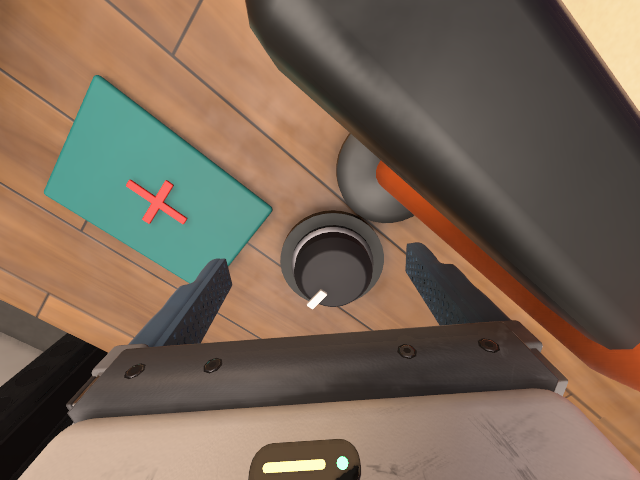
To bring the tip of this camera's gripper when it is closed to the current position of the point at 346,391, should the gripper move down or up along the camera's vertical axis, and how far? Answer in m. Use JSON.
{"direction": "down", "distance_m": 0.018}

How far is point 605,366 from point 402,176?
0.05 m

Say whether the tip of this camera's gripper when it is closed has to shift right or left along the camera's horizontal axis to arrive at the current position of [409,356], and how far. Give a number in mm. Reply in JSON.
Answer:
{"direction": "right", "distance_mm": 24}

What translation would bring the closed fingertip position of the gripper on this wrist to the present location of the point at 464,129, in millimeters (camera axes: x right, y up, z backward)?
(19, 28, 133)

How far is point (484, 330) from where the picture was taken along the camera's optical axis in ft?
0.23

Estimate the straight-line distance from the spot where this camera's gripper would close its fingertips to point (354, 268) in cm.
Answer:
7.9

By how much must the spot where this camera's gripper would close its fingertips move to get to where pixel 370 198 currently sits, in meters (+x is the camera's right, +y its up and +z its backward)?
(0.048, 0.054, -0.076)

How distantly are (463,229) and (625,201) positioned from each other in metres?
0.02

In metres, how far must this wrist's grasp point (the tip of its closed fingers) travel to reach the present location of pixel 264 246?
0.13

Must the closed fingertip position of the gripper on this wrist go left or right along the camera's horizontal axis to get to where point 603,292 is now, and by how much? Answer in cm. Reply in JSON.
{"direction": "right", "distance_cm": 4.5}

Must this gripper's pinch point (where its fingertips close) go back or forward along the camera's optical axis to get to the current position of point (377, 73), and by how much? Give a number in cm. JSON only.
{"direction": "back", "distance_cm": 13.5}

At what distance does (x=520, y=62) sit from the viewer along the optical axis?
27 mm

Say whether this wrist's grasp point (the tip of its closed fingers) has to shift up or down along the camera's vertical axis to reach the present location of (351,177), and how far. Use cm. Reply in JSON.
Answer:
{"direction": "up", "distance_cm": 7.1}

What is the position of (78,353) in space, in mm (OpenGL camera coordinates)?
(-677, -318, -727)

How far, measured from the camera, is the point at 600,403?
1.248 ft

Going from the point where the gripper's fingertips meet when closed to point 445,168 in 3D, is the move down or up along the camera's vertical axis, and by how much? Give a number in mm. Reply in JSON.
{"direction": "up", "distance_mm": 24}

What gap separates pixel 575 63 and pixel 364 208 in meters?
0.22

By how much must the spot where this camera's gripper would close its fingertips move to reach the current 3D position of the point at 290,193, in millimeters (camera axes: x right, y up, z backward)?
(-27, 62, -93)

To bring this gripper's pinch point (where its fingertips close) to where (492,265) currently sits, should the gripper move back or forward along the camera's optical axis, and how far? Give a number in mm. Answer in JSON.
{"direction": "back", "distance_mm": 86}

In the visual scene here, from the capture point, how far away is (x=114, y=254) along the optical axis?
28.1 centimetres
